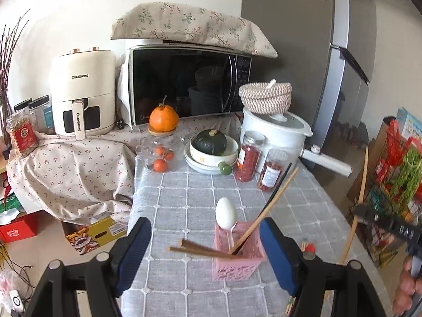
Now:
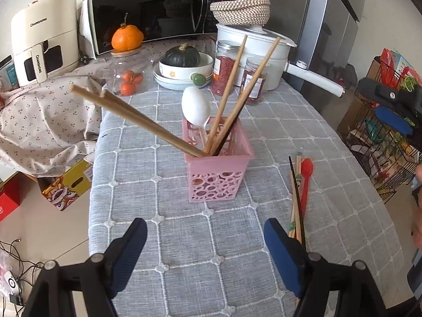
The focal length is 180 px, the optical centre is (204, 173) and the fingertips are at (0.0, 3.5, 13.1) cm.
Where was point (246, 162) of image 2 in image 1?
[260, 261]
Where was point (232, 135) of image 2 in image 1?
[251, 235]
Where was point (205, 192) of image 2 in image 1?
[226, 276]
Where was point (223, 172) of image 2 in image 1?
[242, 266]
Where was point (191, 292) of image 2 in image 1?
out of view
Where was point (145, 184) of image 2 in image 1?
[177, 263]
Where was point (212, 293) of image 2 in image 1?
out of view
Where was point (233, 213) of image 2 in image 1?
[245, 291]
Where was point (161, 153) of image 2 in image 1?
[191, 238]
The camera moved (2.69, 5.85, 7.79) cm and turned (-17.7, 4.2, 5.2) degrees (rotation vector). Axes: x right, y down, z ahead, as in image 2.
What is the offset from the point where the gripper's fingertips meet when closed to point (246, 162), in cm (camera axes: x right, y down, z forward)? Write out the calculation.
In image 1: (260, 261)
Lens distortion: too large to triangulate
Depth ≈ 19.9 cm
Right of the camera = (x - centre x) × depth / focal length = (246 - 204) × 19.9 / 180 = 4.6 cm
Down from the camera = (y - centre y) × depth / focal length = (162 - 173) × 19.9 / 180 = -1.2 cm
From the fingertips = (right, down, depth) - fingertips = (4.6, -1.2, 19.9) - (0.0, 3.5, 13.1) = (4.6, -4.7, 6.8) cm
Would the fingertips close on that exact spot? no
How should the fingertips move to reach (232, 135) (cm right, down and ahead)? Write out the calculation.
In image 1: (251, 235)
Lens distortion: too large to triangulate
Depth ≈ 24.6 cm
Right of the camera = (x - centre x) × depth / focal length = (232 - 204) × 24.6 / 180 = 3.8 cm
Down from the camera = (y - centre y) × depth / focal length = (135 - 173) × 24.6 / 180 = -5.2 cm
From the fingertips = (right, down, depth) - fingertips = (3.8, -5.2, 24.6) - (0.0, 3.5, 13.1) = (3.8, -8.7, 11.5) cm
Would the fingertips close on that exact spot? no
